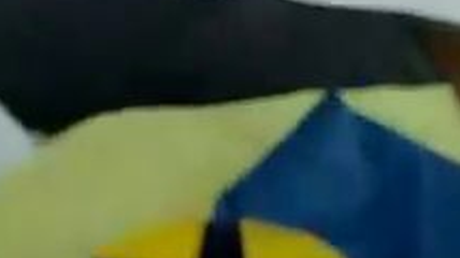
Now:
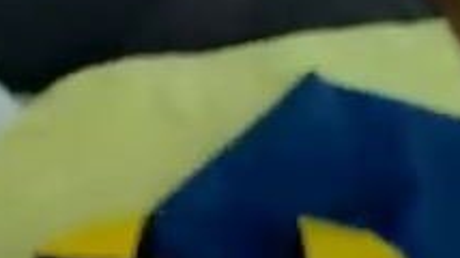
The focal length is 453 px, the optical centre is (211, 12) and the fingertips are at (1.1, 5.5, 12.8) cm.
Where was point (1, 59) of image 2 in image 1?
[14, 91]
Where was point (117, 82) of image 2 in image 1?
[131, 129]
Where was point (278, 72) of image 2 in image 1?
[286, 130]
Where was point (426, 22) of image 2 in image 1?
[432, 87]
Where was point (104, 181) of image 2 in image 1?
[115, 225]
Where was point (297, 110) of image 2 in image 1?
[305, 165]
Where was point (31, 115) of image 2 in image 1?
[45, 155]
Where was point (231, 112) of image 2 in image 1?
[238, 167]
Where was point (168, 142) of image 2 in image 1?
[178, 192]
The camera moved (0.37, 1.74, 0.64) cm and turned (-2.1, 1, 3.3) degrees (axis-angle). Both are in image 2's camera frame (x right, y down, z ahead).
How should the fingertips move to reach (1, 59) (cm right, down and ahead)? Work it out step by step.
Match in image 1: (14, 91)
Lens distortion: too large to triangulate
Estimated depth ≈ 22.8 cm
Right of the camera ≈ -11.5 cm
Down from the camera ≈ 2.5 cm
From the fingertips = (right, down, depth) − fingertips = (-11.5, 2.5, 22.8) − (1.1, 5.5, 12.8) = (-12.6, -3.0, 10.0) cm
Would closing now pinch that exact spot? no
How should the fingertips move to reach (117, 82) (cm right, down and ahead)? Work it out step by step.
Match in image 1: (131, 129)
Lens distortion: too large to triangulate
Estimated depth ≈ 19.5 cm
Right of the camera = (x − centre x) × depth / focal length = (117 − 211) × 19.5 / 453 = -4.0 cm
Down from the camera = (y − centre y) × depth / focal length = (82 − 12) × 19.5 / 453 = 3.0 cm
From the fingertips = (right, down, depth) − fingertips = (-4.0, 3.0, 19.5) − (1.1, 5.5, 12.8) = (-5.1, -2.5, 6.7) cm
Would closing now pinch that exact spot? no
